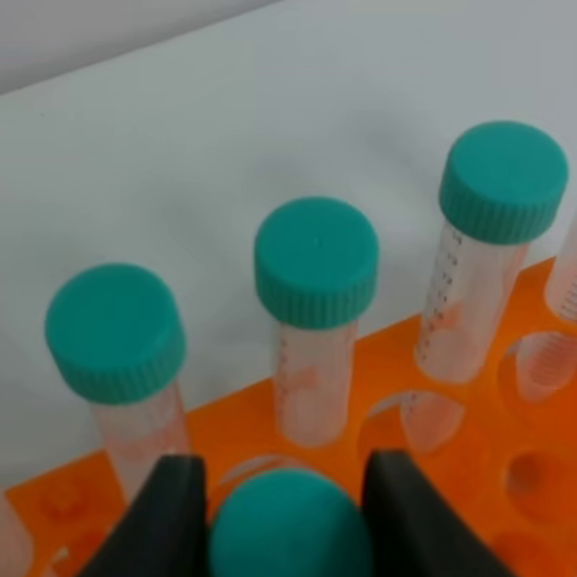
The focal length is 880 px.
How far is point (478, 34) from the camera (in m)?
0.358
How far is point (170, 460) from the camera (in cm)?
11.7
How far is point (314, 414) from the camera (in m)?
0.188
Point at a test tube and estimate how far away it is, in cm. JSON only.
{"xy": [287, 550], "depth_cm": 10.3}
